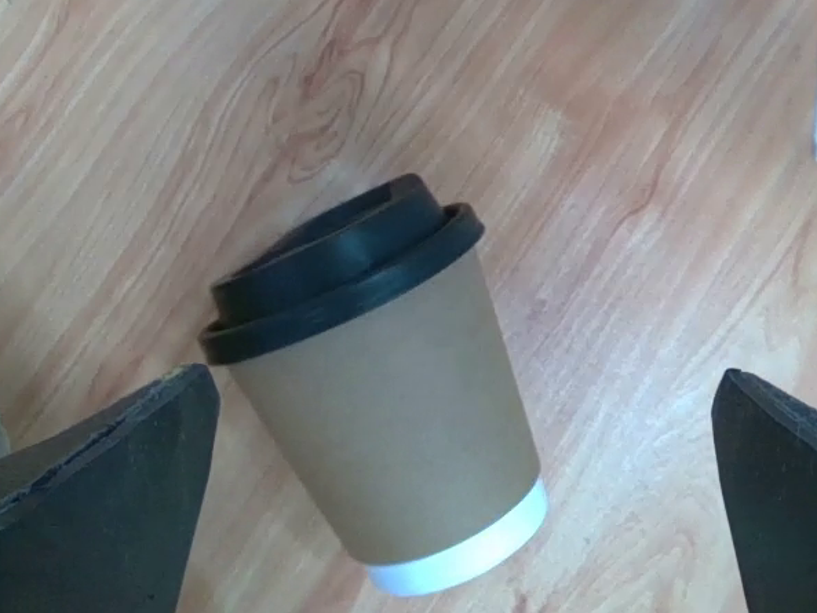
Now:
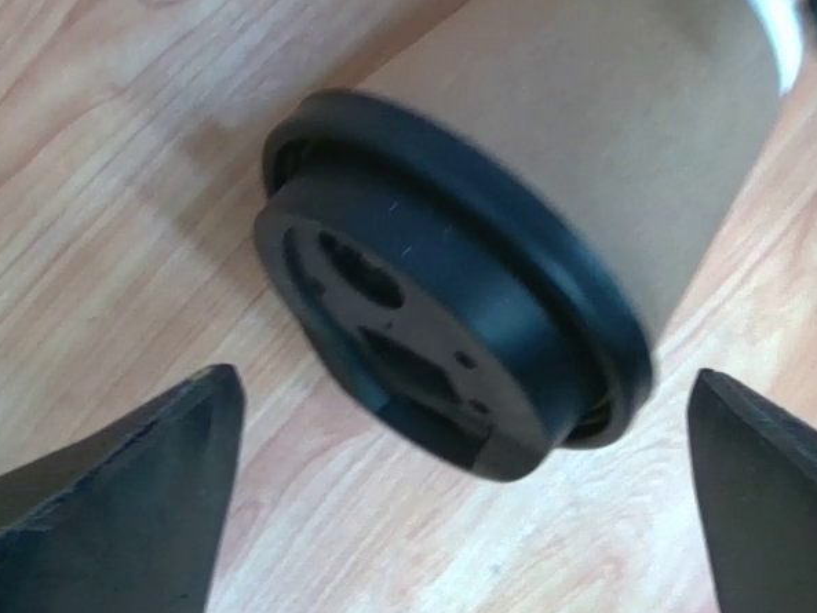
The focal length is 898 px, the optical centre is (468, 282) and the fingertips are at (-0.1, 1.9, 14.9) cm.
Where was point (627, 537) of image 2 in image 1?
[694, 512]
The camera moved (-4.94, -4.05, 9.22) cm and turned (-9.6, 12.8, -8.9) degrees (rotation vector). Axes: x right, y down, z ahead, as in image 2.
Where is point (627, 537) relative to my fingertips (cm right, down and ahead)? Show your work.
In image 1: (694, 512)
Lens distortion: small
With the camera's turn undone = (694, 512) rotated by (9.6, -12.8, 8.9) degrees = (461, 368)
Parallax in y = 368 − 537 = -169 px
Pixels from centre = 368 − 282 = 86 px
Depth = (focal length × move down − pixels from centre × move ahead) ÷ parallax = (898 × (-4.05) − 86 × 9.22) ÷ (-169) = (-3636.9 − 792.92) ÷ (-169) = -4429.82 ÷ (-169) = 26.2 cm
Right of the camera = (x − centre x) × depth ÷ focal length = (627 − 468) × 26.2 ÷ 898 = 4.6 cm
Down from the camera = (y − centre y) × depth ÷ focal length = (537 − 282) × 26.2 ÷ 898 = 7.4 cm
Offset = (right, down, depth) − fingertips = (4.6, 7.4, 26.2) − (-0.1, 1.9, 14.9) = (4.7, 5.5, 11.3) cm
Is that point where the fingertips would close? no
